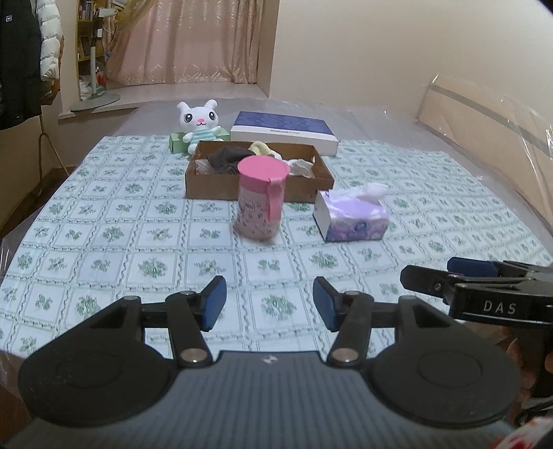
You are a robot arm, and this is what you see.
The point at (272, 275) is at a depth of 42.6 centimeters.
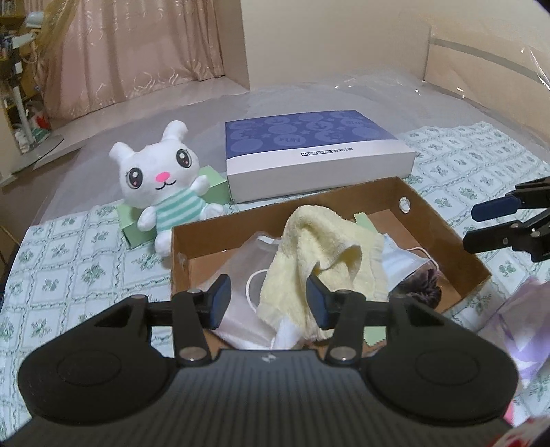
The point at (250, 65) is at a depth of 104.5 centimeters.
